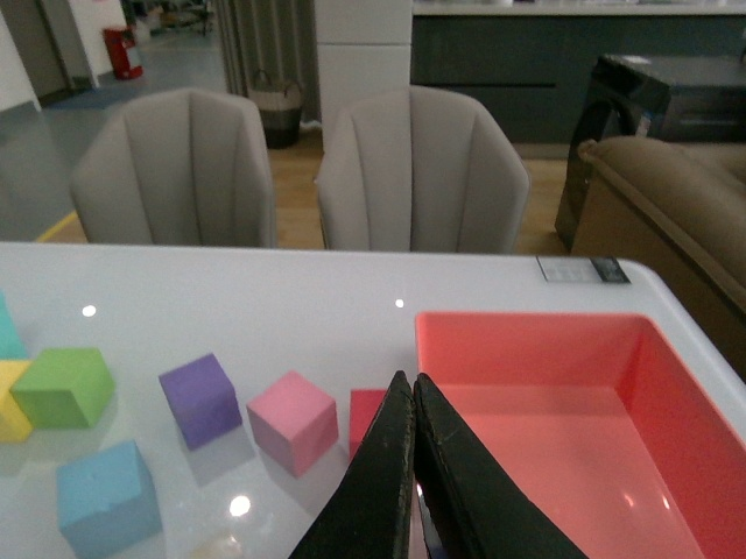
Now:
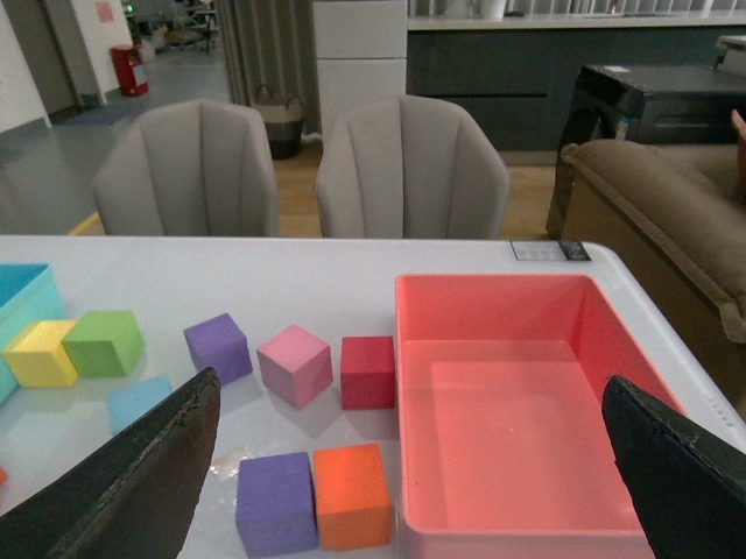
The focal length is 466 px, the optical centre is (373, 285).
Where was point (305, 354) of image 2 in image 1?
[306, 414]
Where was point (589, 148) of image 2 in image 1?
[609, 146]
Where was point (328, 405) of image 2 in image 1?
[332, 469]
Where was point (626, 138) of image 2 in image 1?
[648, 134]
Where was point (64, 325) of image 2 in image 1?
[15, 367]
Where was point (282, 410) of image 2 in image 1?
[278, 478]
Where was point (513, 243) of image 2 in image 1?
[540, 260]
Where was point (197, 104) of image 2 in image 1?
[187, 93]
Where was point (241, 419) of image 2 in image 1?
[228, 491]
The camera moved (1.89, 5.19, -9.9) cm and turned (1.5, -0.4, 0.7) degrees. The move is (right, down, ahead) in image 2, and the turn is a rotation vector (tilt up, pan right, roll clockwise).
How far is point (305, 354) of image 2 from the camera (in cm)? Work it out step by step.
Same point in image 1: (306, 414)
Lens distortion: small
Corrected for the turn = (306, 414) rotated by (-1.5, 0.4, -0.7) degrees = (310, 428)
Disparity in y = 428 − 354 = 74 px
Pixels from centre = 428 − 285 = 143 px
Depth = (focal length × move down − pixels from centre × move ahead) ÷ disparity = (466 × 5.19 − 143 × (-9.9)) ÷ 74 = (2418.54 − (-1415.7)) ÷ 74 = 3834.24 ÷ 74 = 51.8 cm
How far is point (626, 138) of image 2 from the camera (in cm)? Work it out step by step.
Same point in image 1: (648, 134)
Lens distortion: small
Corrected for the turn = (648, 134) rotated by (-1.5, 0.4, -0.7) degrees = (648, 143)
Disparity in x = 648 − 626 = 22 px
Pixels from centre = 648 − 373 = 275 px
Depth = (focal length × move right − pixels from centre × move ahead) ÷ disparity = (466 × 1.89 − 275 × (-9.9)) ÷ 22 = (880.74 − (-2722.5)) ÷ 22 = 3603.24 ÷ 22 = 163.8 cm
